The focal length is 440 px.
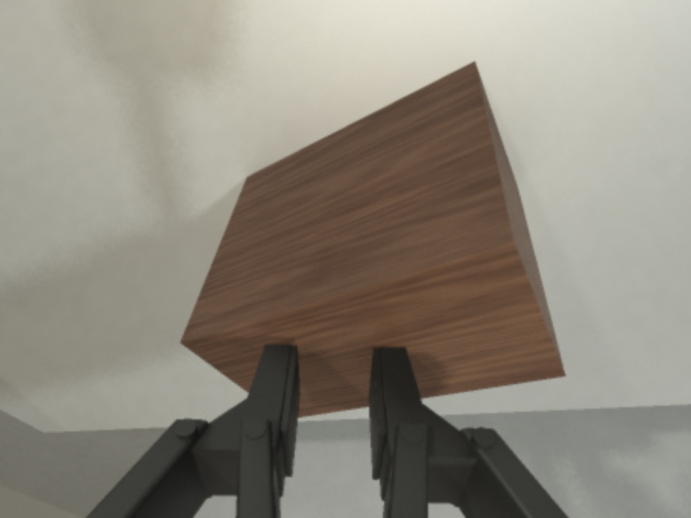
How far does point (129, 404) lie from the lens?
14.40 inches

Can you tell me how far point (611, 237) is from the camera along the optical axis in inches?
7.55

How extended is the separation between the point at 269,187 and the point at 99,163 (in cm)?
8.1

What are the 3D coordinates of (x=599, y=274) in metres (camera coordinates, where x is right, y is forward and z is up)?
(0.115, 0.207, -0.008)

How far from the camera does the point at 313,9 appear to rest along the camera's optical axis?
0.463ft

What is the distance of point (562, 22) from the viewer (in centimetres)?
13.8

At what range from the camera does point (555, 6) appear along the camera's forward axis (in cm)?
13.6

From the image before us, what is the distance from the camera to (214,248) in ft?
0.716

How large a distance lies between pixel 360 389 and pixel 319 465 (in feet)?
1.858

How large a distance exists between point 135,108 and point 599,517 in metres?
0.599

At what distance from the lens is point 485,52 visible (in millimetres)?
146

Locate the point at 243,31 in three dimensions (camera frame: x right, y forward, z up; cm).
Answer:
(-3.3, 14.7, 7.2)

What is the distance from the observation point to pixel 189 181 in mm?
191

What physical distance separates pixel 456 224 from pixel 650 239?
0.136 meters
